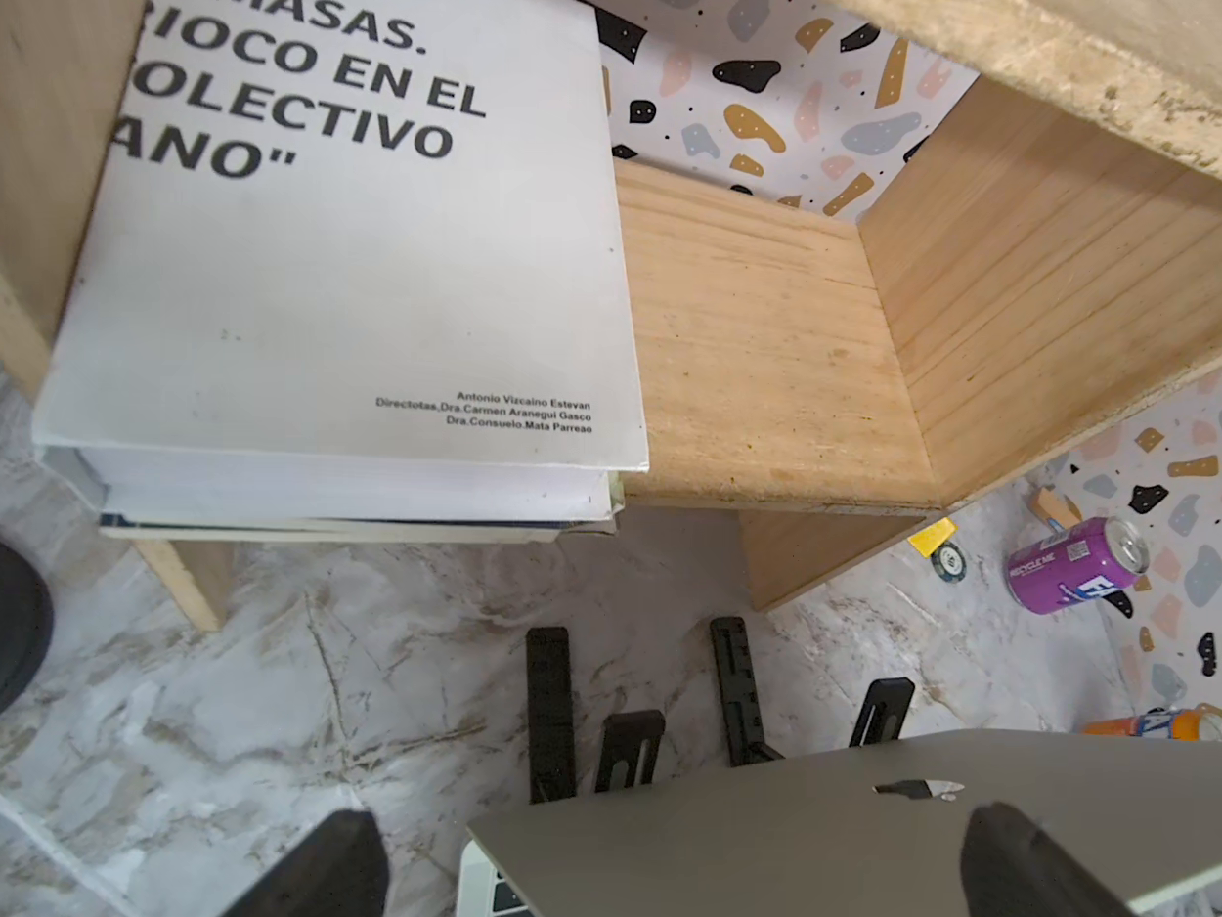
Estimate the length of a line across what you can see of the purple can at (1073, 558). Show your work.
Real size ≈ 6.1 cm
Endpoints: (1064, 533), (1089, 599)
Size in pixels = sqrt((1089 - 1064)^2 + (599 - 533)^2) = 71 px
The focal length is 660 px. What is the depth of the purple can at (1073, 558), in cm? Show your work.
Distance = focal length * real size / size in pixels = 660 * 6.1 / 71 = 56.7 cm
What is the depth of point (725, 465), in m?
0.319
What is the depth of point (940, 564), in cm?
64.4
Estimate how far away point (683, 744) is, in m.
0.474
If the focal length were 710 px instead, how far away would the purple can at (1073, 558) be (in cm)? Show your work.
Distance = focal length * real size / size in pixels = 710 * 6.1 / 71 = 61.0 cm
